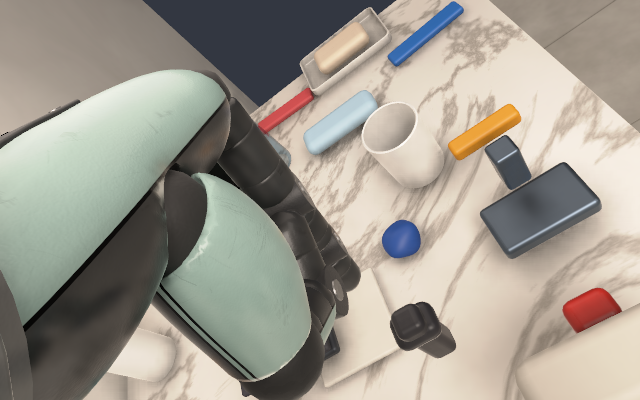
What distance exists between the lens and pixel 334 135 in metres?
0.71

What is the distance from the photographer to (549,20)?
172.9 cm

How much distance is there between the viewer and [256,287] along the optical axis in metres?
0.09

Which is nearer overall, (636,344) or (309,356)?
(309,356)

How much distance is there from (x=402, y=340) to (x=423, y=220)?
13.10 inches

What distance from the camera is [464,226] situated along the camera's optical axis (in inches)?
21.63

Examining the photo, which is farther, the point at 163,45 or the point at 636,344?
the point at 163,45

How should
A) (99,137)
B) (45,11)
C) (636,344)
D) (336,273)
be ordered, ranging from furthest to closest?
(45,11) > (636,344) > (336,273) > (99,137)

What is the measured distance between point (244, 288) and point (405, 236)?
1.589 feet

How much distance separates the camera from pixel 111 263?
6.8cm

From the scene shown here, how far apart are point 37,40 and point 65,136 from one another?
48.00 inches

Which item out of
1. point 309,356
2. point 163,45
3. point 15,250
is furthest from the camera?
point 163,45

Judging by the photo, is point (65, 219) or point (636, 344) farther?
point (636, 344)

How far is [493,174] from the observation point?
1.834 ft

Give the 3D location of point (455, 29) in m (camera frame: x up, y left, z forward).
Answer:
(0.256, -0.203, 0.703)

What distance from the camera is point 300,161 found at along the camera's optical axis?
762 mm

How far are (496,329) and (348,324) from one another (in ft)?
0.56

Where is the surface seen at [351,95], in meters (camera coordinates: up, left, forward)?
(0.171, -0.052, 0.766)

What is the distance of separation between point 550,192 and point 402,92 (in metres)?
0.30

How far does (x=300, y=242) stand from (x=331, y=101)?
0.67 m

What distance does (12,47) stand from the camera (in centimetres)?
98.6

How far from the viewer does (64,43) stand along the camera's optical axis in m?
1.16

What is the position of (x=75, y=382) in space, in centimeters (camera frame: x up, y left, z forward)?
(-2.5, 3.4, 6.5)
